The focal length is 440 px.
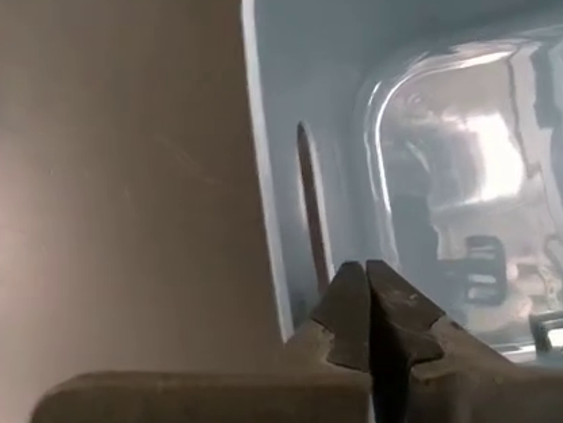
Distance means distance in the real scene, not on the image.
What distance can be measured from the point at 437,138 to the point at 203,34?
5.45 inches

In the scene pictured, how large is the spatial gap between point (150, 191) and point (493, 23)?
7.61 inches

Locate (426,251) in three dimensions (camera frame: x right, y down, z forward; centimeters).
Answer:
(6.8, 1.9, 20.0)

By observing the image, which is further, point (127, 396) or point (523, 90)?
point (523, 90)

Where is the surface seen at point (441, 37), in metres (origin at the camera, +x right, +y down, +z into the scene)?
(0.073, -0.079, 0.194)

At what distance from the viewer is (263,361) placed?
0.231 m

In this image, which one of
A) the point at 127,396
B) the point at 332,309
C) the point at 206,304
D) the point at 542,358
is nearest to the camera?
the point at 127,396

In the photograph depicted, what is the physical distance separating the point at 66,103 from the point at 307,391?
27.3cm

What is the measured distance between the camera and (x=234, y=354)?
0.776 ft

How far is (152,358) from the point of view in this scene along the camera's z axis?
9.81 inches

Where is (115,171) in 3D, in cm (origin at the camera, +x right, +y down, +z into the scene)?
(-9.4, -2.3, 25.6)

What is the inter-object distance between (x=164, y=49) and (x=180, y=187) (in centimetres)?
7.8

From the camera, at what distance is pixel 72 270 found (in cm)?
26.3

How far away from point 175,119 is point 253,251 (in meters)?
0.085

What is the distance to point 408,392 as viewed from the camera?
0.065 meters

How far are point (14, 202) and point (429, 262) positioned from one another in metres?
0.241

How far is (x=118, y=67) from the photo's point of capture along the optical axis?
256 millimetres

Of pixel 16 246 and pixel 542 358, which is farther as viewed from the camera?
pixel 16 246

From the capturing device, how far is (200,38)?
0.243 metres

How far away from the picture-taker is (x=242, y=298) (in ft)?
0.773

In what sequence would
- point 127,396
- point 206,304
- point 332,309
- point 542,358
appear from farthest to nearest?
point 206,304
point 542,358
point 332,309
point 127,396

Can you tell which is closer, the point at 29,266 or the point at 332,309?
the point at 332,309

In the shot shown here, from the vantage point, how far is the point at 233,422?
3.6 cm
